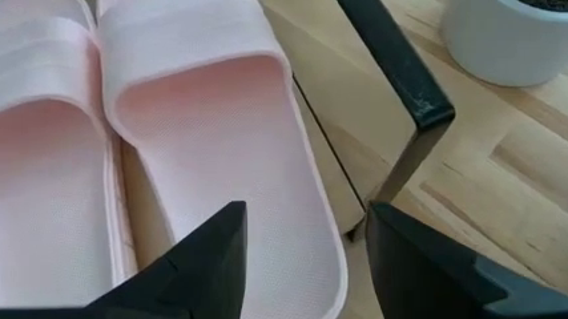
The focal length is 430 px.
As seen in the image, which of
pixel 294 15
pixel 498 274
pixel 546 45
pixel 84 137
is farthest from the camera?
pixel 294 15

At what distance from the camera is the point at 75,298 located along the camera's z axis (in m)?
0.202

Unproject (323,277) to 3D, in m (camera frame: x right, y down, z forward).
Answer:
(0.018, 0.053, 0.197)

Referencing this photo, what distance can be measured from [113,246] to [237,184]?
67 mm

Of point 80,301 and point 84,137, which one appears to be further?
point 84,137

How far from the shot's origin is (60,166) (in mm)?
225

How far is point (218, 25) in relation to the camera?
0.206 m

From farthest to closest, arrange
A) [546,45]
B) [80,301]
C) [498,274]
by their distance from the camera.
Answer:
[546,45] → [80,301] → [498,274]

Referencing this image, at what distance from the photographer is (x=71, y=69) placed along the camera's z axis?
212 mm

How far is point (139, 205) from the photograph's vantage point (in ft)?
0.790

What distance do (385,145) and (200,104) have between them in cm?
13.9

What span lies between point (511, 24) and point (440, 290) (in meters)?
0.240

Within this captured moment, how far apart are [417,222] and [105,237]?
6.68 inches

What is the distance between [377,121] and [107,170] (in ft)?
0.598

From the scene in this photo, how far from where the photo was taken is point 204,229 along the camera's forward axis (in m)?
0.087

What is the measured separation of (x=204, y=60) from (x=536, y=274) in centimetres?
23.2

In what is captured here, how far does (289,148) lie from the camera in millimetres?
219

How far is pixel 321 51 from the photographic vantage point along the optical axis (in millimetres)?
333

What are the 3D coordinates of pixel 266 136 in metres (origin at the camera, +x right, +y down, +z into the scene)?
(-0.009, -0.012, 0.221)

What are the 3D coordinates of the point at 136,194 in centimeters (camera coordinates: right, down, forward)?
(-8.3, 2.0, 24.2)

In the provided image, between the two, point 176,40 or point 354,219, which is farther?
point 354,219

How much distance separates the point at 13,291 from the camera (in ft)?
0.672

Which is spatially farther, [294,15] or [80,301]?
[294,15]
